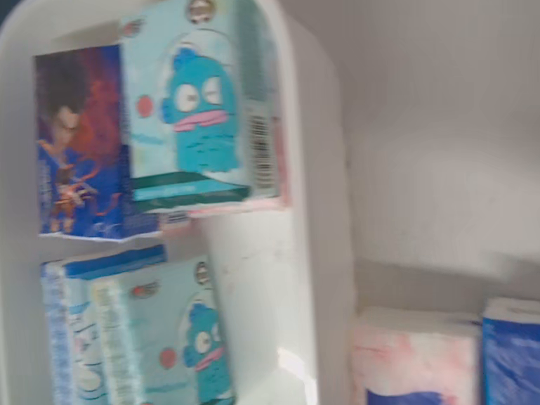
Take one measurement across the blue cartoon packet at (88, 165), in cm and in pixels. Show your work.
True size ≈ 7.4 cm
Edges: (70, 51), (101, 238)
Apparent size = sqrt((101 - 70)^2 + (238 - 51)^2) = 190 px
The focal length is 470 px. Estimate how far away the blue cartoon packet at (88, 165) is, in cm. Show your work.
Distance = focal length * true size / apparent size = 470 * 7.4 / 190 = 18.3 cm
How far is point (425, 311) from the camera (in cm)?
19.4
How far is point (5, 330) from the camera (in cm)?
21.9
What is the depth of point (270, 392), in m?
0.223
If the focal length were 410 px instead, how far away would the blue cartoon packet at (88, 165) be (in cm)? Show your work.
Distance = focal length * true size / apparent size = 410 * 7.4 / 190 = 16.0 cm
